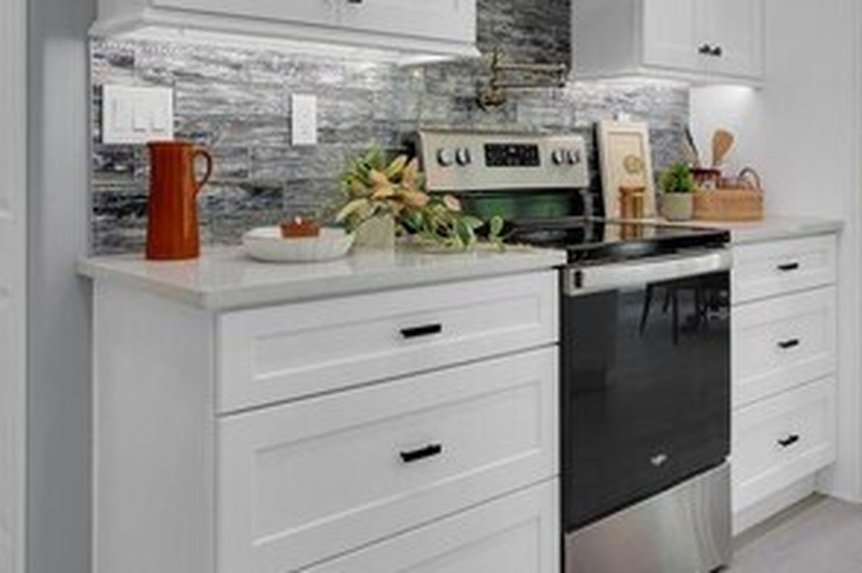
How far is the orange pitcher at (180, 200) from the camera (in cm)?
193.0
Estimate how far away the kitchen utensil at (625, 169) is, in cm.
319.1
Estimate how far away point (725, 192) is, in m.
3.188
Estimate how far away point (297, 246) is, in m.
1.868
